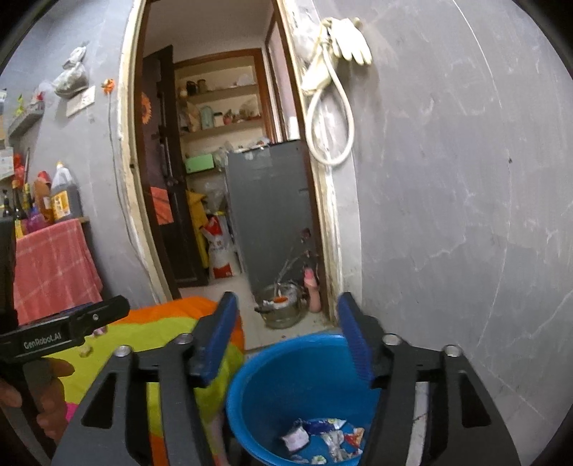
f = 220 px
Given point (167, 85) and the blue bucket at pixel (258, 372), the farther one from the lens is point (167, 85).
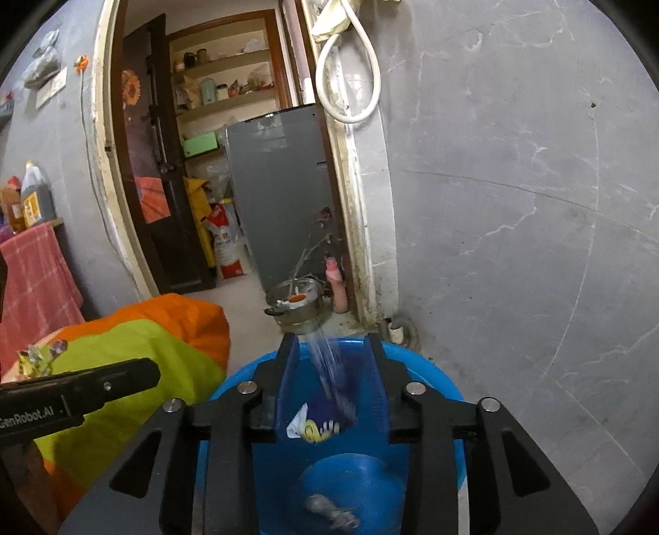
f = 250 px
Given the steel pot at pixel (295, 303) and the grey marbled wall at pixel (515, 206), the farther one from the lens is the steel pot.
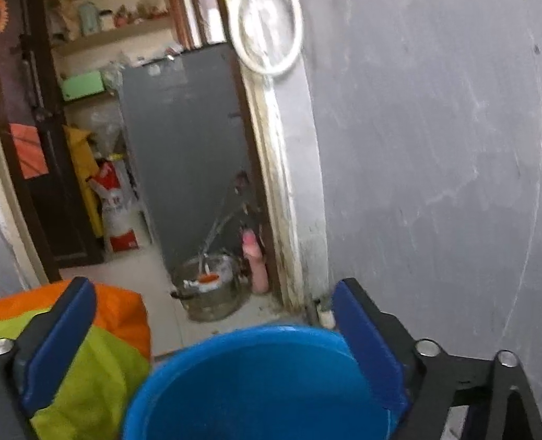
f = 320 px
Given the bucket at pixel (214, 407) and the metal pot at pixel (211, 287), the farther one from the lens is the metal pot.
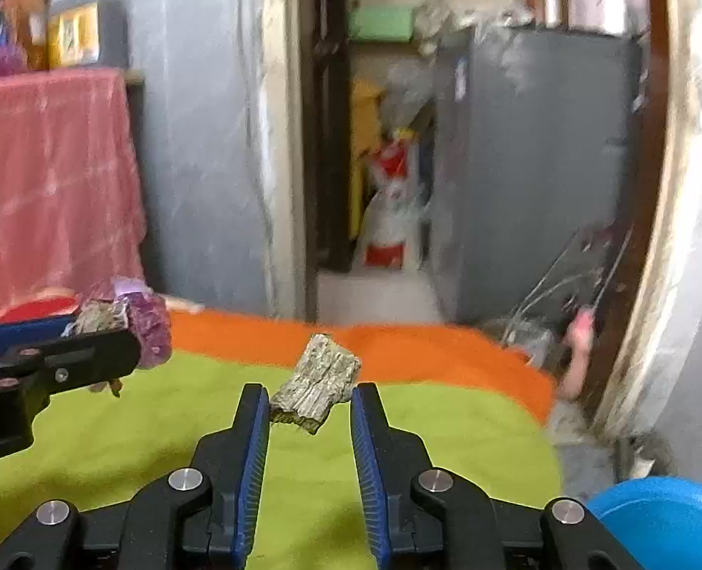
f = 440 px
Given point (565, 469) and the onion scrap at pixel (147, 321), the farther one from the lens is point (565, 469).
